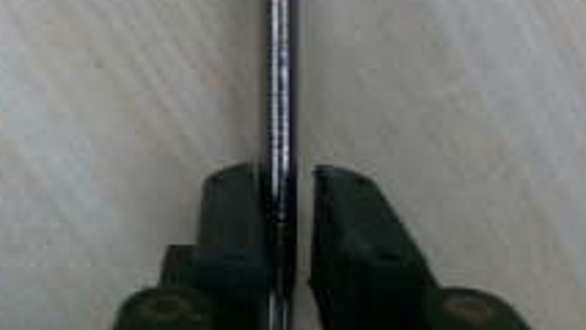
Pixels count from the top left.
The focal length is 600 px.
Is the utensil seen at (x=279, y=56) less than 20 centimetres from the camera?
A: No B: Yes
B

Depth check: which is nearer the camera, the surface at (x=94, y=171) or the surface at (x=532, y=158)?
A: the surface at (x=532, y=158) B: the surface at (x=94, y=171)
B

What's the depth of the surface at (x=518, y=6) in this frame?
A: 12.8 centimetres B: 2.8 centimetres C: 27.4 centimetres D: 6.0 centimetres
A

What distance separates the surface at (x=565, y=39) from the camera?
A: 8.7 centimetres B: 20.0 centimetres C: 13.2 centimetres
C

Which one is closer up, the surface at (x=196, y=155) or the surface at (x=359, y=199)?
A: the surface at (x=196, y=155) B: the surface at (x=359, y=199)
B

Is the surface at (x=414, y=218) nearer than 25 centimetres to the camera or not?
A: Yes B: No
A

The utensil seen at (x=279, y=56) from the surface at (x=359, y=199), distance?
A: 0.4 centimetres B: 2.6 centimetres C: 1.4 centimetres D: 0.7 centimetres
B

what's the real distance the surface at (x=94, y=171) to the surface at (x=196, y=155)
A: 3.2 centimetres B: 2.0 centimetres
B

